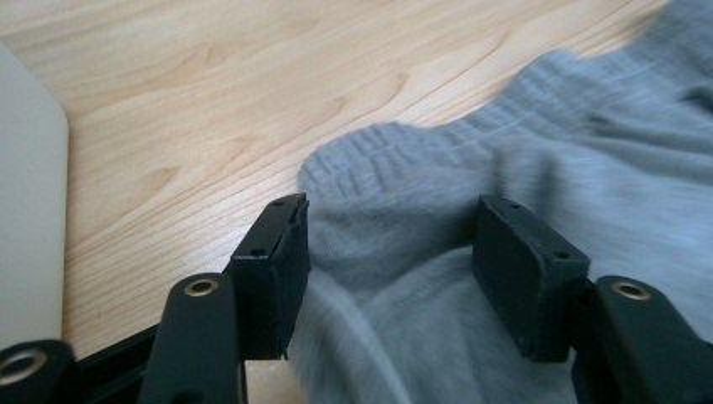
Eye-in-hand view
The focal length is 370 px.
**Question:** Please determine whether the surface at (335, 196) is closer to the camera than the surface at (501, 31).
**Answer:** yes

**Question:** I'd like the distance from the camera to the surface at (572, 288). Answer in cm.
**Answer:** Roughly 6.9 cm.

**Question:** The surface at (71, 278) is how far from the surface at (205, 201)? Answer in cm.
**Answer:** Somewhere around 5.7 cm.

